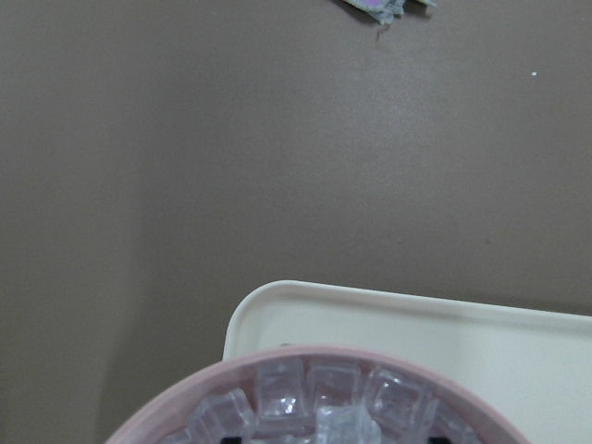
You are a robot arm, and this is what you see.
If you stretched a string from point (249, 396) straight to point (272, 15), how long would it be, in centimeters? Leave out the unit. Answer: 25.3
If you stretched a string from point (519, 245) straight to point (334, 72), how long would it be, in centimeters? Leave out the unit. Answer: 16.4
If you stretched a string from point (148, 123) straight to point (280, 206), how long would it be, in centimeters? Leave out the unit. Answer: 10.6
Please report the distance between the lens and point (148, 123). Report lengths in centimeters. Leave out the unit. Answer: 28.7
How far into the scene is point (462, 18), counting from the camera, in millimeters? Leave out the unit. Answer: 299
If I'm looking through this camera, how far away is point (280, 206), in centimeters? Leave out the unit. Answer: 27.2
